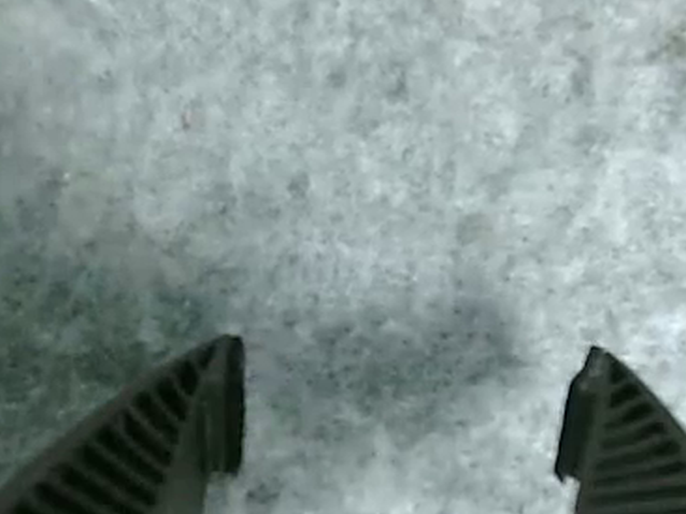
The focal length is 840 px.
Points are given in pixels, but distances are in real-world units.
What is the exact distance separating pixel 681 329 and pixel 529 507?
0.04 metres

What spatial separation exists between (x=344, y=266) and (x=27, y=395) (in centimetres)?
5.3

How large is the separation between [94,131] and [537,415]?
8.3 cm

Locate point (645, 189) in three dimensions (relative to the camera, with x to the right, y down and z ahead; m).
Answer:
(0.048, -0.011, 0.137)

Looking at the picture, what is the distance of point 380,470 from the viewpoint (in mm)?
132

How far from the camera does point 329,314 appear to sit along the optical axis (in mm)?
133

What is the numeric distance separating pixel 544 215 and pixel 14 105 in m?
0.09

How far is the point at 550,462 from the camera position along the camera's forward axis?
13.3 centimetres

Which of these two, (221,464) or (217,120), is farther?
(217,120)

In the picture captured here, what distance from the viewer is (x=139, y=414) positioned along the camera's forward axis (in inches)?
4.04

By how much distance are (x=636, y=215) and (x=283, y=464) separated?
0.223 feet

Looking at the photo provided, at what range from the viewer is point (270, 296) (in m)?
0.13

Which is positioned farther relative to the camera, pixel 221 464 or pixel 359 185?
pixel 359 185

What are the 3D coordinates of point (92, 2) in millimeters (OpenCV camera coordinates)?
(-41, -42, 136)

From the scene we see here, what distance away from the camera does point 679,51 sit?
13.9cm

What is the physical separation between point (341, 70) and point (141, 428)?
0.07m

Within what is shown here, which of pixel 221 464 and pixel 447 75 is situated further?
pixel 447 75

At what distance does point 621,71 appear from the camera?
139 millimetres

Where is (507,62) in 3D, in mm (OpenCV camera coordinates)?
(27, -32, 138)

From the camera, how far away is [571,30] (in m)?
0.14

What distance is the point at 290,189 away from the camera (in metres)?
0.13
